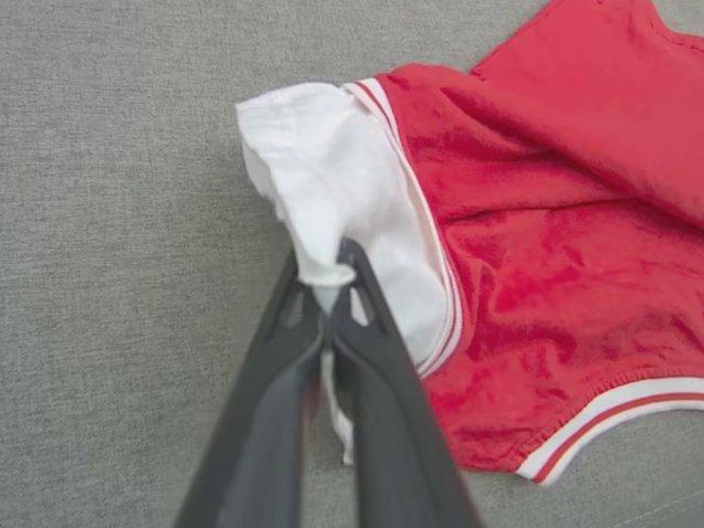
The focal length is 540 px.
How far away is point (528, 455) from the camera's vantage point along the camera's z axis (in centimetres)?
21.3

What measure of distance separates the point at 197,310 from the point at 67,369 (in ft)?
0.148

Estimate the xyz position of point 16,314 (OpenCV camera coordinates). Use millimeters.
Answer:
(-108, 16, 165)

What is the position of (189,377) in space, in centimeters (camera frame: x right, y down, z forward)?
(-5.5, 3.8, 18.0)

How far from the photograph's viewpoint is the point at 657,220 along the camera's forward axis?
280 millimetres

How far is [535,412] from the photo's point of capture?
21.9 cm

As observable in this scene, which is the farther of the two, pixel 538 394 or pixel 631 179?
pixel 631 179

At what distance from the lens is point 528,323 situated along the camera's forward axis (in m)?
0.224

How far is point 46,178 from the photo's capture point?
0.181 metres

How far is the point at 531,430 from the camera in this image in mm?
216

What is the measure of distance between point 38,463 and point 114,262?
0.066 metres

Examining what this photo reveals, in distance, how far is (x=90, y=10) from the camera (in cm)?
21.1

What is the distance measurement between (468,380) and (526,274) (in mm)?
55

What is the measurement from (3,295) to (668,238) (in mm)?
293

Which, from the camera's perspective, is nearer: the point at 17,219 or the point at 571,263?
the point at 17,219

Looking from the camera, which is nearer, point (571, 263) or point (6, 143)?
point (6, 143)

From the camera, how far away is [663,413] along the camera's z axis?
0.844 ft
